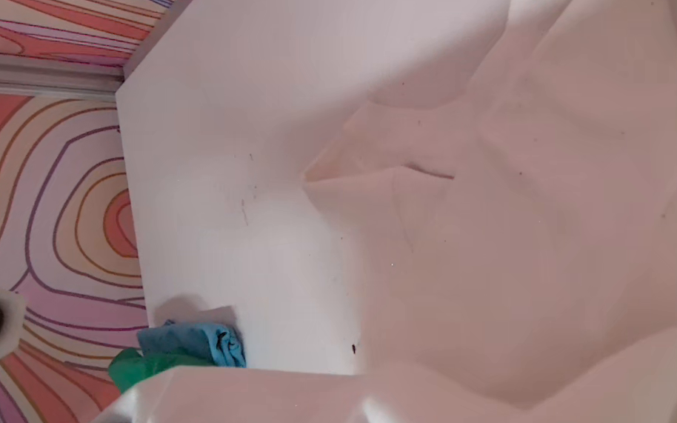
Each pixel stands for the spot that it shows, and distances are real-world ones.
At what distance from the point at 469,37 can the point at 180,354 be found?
424 mm

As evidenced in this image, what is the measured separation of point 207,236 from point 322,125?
0.757 ft

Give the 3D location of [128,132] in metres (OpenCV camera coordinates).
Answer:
(-0.261, -0.096, 0.719)

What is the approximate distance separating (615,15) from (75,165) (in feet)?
2.421

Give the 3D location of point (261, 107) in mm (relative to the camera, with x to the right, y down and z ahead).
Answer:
(-60, -82, 444)

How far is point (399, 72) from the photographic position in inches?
12.03

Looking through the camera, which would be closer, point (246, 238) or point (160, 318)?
point (246, 238)

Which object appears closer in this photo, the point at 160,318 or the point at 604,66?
the point at 604,66

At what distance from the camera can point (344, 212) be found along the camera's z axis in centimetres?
34.6

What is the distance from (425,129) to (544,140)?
0.090 m

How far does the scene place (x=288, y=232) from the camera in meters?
0.425

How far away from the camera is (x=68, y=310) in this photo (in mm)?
731

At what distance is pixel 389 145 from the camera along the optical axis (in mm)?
316

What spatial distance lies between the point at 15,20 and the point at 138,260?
291 millimetres

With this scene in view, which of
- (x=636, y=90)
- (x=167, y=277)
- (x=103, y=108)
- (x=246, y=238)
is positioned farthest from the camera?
(x=103, y=108)

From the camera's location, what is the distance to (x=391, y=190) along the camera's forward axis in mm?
313

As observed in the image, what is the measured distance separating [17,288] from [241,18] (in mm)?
461

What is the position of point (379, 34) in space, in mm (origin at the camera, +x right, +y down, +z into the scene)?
(28, -105, 317)

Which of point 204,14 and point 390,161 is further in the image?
point 204,14

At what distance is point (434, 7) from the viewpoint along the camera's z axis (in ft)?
0.916

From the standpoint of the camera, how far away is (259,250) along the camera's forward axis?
46.8cm

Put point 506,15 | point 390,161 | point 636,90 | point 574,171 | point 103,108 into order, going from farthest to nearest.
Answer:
point 103,108
point 390,161
point 506,15
point 574,171
point 636,90

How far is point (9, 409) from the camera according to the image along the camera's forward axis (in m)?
0.683
